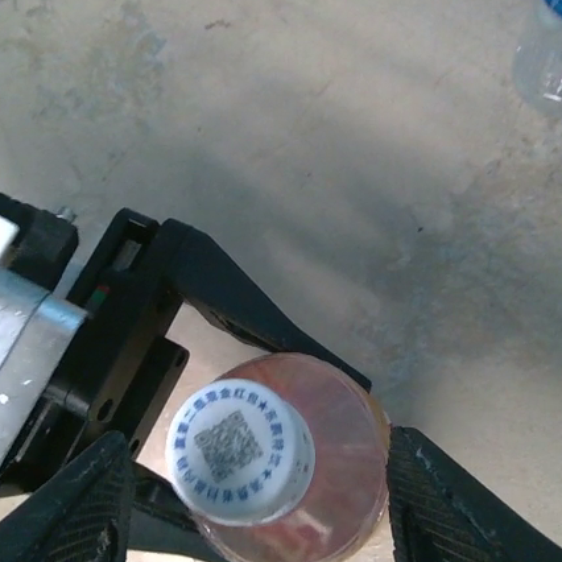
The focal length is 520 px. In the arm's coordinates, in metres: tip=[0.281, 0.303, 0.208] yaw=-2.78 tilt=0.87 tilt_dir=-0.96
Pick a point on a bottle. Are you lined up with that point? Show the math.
Bottle: at (276, 449)
Spot straight below the gripper: (276, 458)
Offset right in the image: about 0.001 m
Offset up in the image: about 0.002 m
Image right, in the arm's axes = (cos(yaw), sin(yaw)) = (cos(-2.78), sin(-2.78)) = (-0.935, -0.354)
Image up, in the arm's axes = (-sin(yaw), cos(yaw)) = (0.354, -0.935)
Move = offset right * image right + offset up * image up = 0.001 * (-0.935, -0.354) + 0.002 * (0.354, -0.935) = (0.000, -0.002) m
Goal = tip + move = (0.281, 0.303) + (0.000, -0.002) = (0.281, 0.301) m
Distance to move = sqrt(0.000^2 + (-0.002)^2) = 0.002 m
Lined up (within 0.02 m)? 0.002 < 0.02, so yes
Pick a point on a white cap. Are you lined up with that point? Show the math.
White cap: at (242, 455)
Spot straight below the gripper: (276, 458)
Offset right in the image: about -0.007 m
Offset up in the image: about 0.001 m
Image right, in the arm's axes = (cos(yaw), sin(yaw)) = (cos(-2.78), sin(-2.78)) = (-0.935, -0.354)
Image up, in the arm's axes = (-sin(yaw), cos(yaw)) = (0.354, -0.935)
Move = offset right * image right + offset up * image up = -0.007 * (-0.935, -0.354) + 0.001 * (0.354, -0.935) = (0.007, 0.002) m
Goal = tip + move = (0.281, 0.303) + (0.007, 0.002) = (0.288, 0.305) m
Distance to move = sqrt(0.007^2 + 0.002^2) = 0.007 m
Lined up (within 0.02 m)? 0.007 < 0.02, so yes
